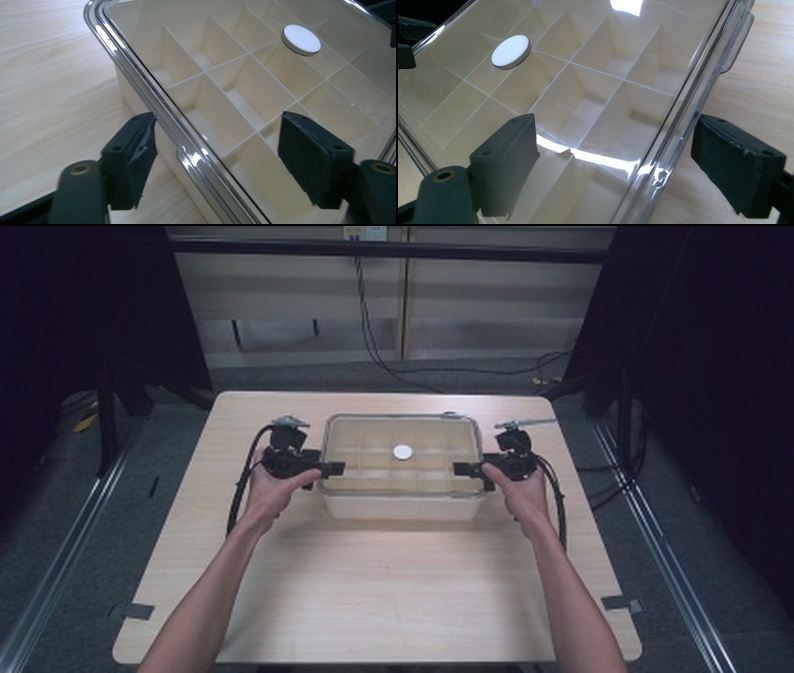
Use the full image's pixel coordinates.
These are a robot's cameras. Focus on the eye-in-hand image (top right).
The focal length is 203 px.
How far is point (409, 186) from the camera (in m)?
0.236
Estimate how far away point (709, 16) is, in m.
0.143
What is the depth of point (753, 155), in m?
0.064
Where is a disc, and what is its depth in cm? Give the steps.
Location: (510, 51)
Edges: (497, 66), (526, 37)
Size in the image = sqrt((526 - 497)^2 + (66 - 37)^2) = 41 px
True size ≈ 3.4 cm
Distance = focal length * true size / size in the image = 203 * 3.4 / 41 = 16.8 cm
